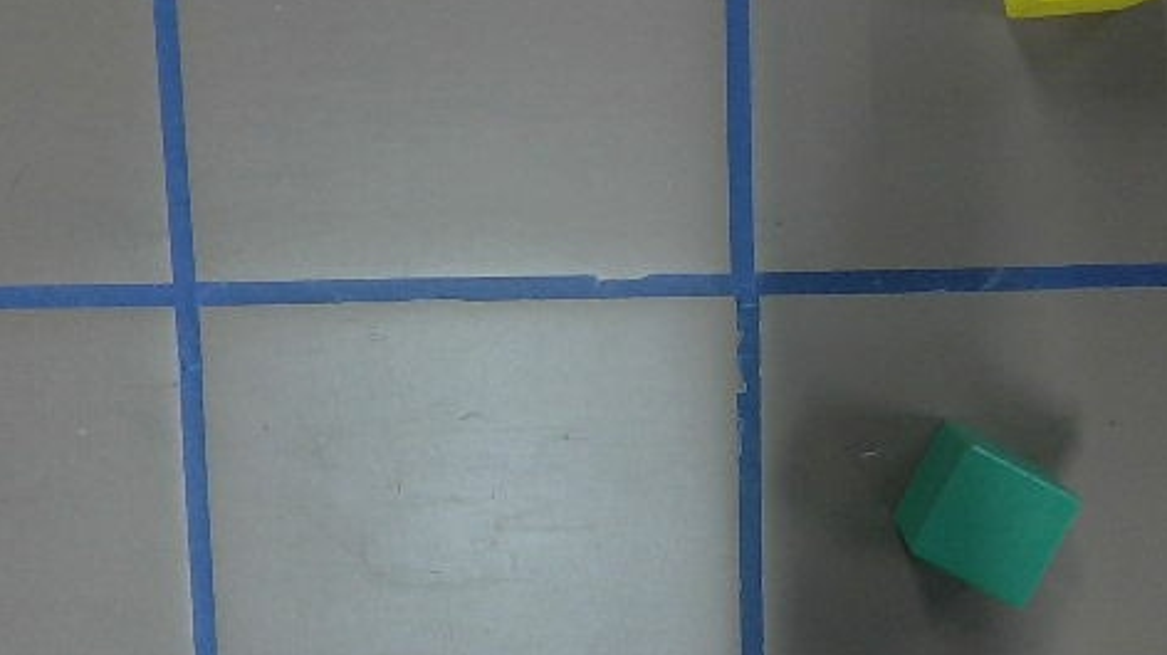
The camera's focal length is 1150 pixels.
**Question:** How broad is the green block seen at (982, 515)? A rough figure will do.
**Answer:** about 61 millimetres

**Question:** How far off is the green block seen at (982, 515) from whoever took this picture? A rough figure will do.
**Answer:** about 433 millimetres

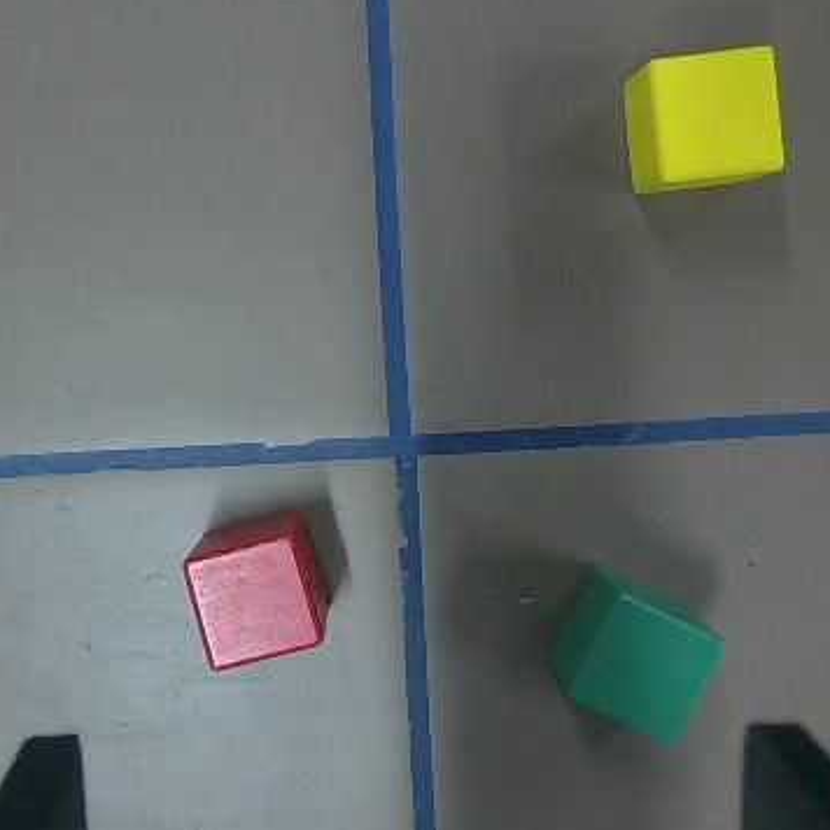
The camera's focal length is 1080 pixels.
**Question:** How broad is the yellow block seen at (700, 110)? A rough figure will do.
**Answer:** about 59 millimetres

**Question:** How far off is the red block seen at (255, 581) from whoever took this picture? A rough figure will do.
**Answer:** about 443 millimetres

